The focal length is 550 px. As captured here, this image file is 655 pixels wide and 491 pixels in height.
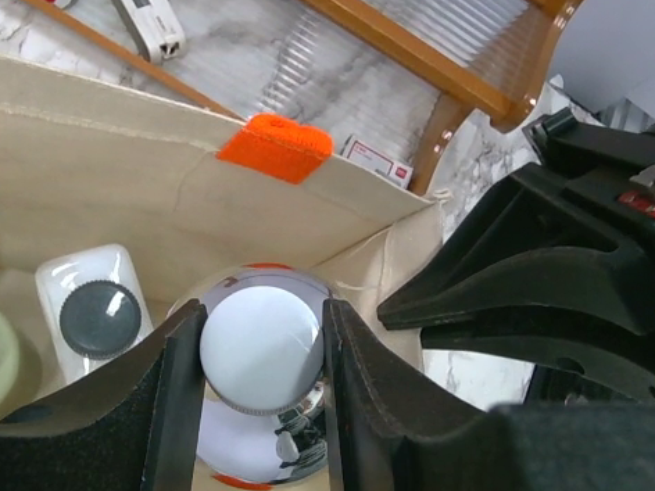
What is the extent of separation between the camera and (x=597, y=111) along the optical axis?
0.73 m

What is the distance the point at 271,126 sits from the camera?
0.22 metres

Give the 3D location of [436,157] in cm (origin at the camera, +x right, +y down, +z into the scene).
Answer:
(10.0, -8.1, 50.9)

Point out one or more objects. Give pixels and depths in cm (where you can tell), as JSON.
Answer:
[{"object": "short clear chrome-capped bottle", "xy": [264, 390]}, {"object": "white dark-capped bottle", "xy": [96, 314], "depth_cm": 23.7}]

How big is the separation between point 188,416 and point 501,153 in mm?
557

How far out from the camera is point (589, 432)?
0.112 feet

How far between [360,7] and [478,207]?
216 millimetres

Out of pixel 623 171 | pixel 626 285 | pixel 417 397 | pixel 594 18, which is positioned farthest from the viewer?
pixel 594 18

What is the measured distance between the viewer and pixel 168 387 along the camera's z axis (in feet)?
0.30

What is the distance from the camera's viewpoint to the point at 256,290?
0.13m

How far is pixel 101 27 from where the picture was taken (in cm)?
46.6

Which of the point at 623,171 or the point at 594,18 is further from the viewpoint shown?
the point at 594,18

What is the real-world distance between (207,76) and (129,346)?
1.056ft

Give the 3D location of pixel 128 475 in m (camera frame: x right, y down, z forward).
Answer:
(-0.027, 0.031, 0.071)

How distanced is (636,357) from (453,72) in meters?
0.29

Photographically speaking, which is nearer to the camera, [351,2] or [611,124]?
[351,2]

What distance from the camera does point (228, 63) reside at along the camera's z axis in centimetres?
50.6

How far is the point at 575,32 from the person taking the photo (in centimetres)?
64.7
